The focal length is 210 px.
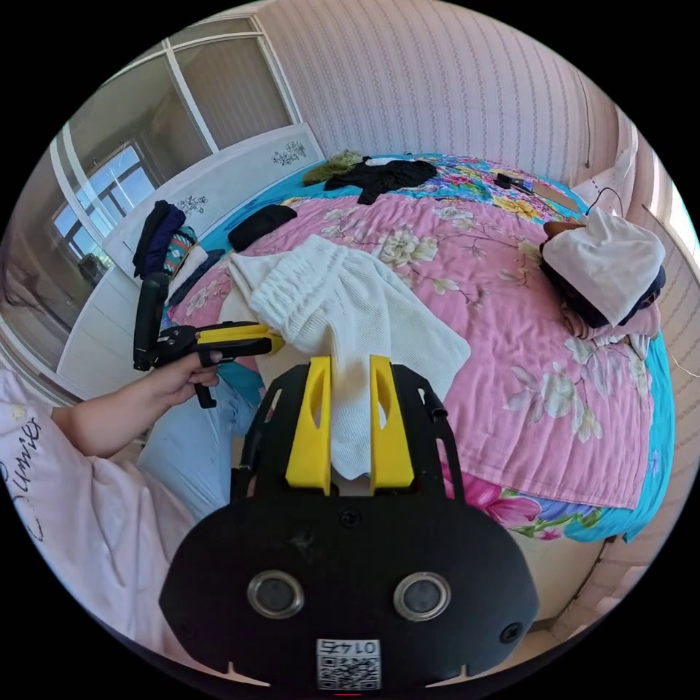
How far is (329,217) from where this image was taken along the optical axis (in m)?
0.693

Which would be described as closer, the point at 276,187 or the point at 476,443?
the point at 476,443

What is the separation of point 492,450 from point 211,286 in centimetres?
94.2

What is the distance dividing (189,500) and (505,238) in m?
1.027

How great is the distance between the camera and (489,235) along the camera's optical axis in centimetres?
45.0

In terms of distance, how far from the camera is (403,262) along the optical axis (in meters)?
0.468

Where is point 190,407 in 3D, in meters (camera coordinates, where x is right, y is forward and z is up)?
(-0.378, 0.397, -0.119)

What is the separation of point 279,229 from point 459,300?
2.513 feet

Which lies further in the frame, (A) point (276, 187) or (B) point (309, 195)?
(A) point (276, 187)

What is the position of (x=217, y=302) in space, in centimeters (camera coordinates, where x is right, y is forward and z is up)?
(-43.3, 58.4, 18.2)

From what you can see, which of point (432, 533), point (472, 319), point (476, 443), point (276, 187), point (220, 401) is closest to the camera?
point (432, 533)

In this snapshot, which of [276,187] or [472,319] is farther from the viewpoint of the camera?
[276,187]

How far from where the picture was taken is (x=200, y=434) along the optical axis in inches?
14.61

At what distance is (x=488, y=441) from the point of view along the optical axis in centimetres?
24.7

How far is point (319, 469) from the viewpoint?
0.204 ft

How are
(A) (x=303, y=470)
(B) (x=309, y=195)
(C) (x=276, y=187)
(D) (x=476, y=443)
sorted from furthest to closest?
(C) (x=276, y=187) > (B) (x=309, y=195) > (D) (x=476, y=443) > (A) (x=303, y=470)

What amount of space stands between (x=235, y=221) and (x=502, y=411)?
1617 mm

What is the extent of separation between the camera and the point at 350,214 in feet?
2.176

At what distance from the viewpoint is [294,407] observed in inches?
3.30

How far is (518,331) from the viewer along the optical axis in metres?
0.308

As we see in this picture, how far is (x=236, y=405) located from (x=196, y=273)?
0.685 m

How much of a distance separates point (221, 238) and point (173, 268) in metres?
0.447

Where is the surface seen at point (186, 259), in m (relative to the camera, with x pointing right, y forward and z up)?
(-0.750, 0.706, 0.453)
